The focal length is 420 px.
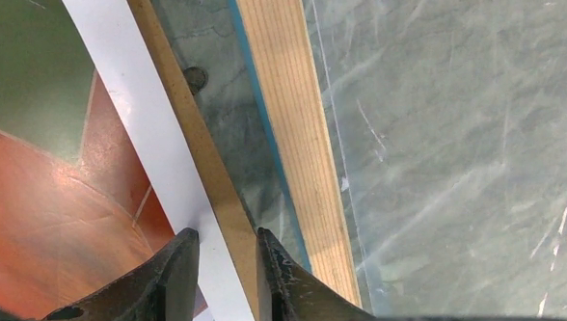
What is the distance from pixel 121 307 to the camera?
0.073 metres

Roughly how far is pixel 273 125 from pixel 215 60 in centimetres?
2.9

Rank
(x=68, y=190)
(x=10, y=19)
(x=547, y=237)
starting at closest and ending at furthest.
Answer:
(x=10, y=19) → (x=68, y=190) → (x=547, y=237)

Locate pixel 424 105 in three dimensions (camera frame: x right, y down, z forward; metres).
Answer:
(0.049, -0.019, 0.152)

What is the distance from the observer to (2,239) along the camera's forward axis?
0.420 feet

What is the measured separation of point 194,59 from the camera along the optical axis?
0.123 m

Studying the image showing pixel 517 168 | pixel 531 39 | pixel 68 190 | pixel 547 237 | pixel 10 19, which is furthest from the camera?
pixel 547 237

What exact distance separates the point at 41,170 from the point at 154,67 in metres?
0.048

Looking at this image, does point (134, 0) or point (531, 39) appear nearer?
point (134, 0)

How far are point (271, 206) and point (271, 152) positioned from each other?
23mm

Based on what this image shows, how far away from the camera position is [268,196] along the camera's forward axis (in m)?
0.152

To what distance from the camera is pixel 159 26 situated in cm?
11.2

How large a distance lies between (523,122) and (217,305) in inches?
5.46

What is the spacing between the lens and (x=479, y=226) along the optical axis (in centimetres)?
18.9

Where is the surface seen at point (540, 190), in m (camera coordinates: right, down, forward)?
(0.109, 0.013, 0.188)

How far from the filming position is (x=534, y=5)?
14.5cm

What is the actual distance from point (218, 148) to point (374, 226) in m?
0.075

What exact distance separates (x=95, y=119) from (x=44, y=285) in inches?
2.74

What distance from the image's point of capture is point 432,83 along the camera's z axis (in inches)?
5.86

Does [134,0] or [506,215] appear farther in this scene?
[506,215]

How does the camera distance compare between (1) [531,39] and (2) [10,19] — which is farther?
(1) [531,39]

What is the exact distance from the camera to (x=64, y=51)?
0.108 metres

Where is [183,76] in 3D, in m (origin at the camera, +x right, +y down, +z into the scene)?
(-0.030, -0.025, 0.123)
